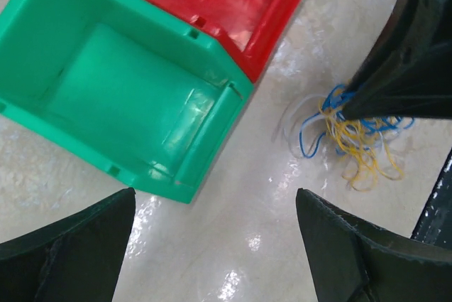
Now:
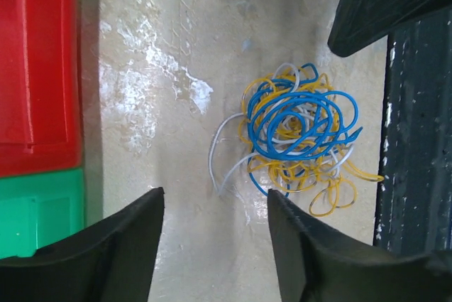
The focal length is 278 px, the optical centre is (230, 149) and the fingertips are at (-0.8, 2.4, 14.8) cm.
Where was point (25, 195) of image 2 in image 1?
[234, 79]
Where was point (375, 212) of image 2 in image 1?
[414, 229]
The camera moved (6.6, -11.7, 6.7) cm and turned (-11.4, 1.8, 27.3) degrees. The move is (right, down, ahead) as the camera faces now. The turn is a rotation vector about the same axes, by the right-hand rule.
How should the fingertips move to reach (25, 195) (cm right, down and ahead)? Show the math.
Same point in image 1: (234, 79)
Lens distortion: small
Corrected for the turn = (234, 79) rotated by (11.4, -1.8, -27.3) degrees = (177, 27)
Shift in y = 27 - 195 = -168 px
Pixels from centre = 27 - 149 = -122 px
Depth = (focal length * move down - pixels from centre * move ahead) / shift = (278 * (-11.7) - (-122) * 6.7) / (-168) = (-3252.6 - (-817.4)) / (-168) = -2435.2 / (-168) = 14.5 cm
Right of the camera = (x - centre x) * depth / focal length = (25 - 230) * 14.5 / 278 = -10.7 cm
Down from the camera = (y - centre y) * depth / focal length = (195 - 149) * 14.5 / 278 = 2.4 cm
Offset = (right, down, depth) - fingertips = (-10.7, 2.4, 14.5) - (-0.8, 2.4, 14.8) = (-9.9, 0.0, -0.3) cm
If I closed now, would that point be between the fingertips? no
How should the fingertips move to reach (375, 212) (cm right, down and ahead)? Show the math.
Same point in image 1: (414, 229)
Lens distortion: small
Corrected for the turn = (414, 229) rotated by (11.4, -1.8, -27.3) degrees = (404, 85)
Shift in y = 85 - 212 = -127 px
Pixels from centre = 85 - 149 = -64 px
Depth = (focal length * move down - pixels from centre * move ahead) / shift = (278 * (-11.7) - (-64) * 6.7) / (-127) = (-3252.6 - (-428.8)) / (-127) = -2823.8 / (-127) = 22.2 cm
Right of the camera: about 11.8 cm
Down from the camera: about 5.1 cm
Offset = (right, down, depth) - fingertips = (11.8, 5.1, 22.2) - (-0.8, 2.4, 14.8) = (12.6, 2.7, 7.4) cm
If I closed now, would that point be between the fingertips? no
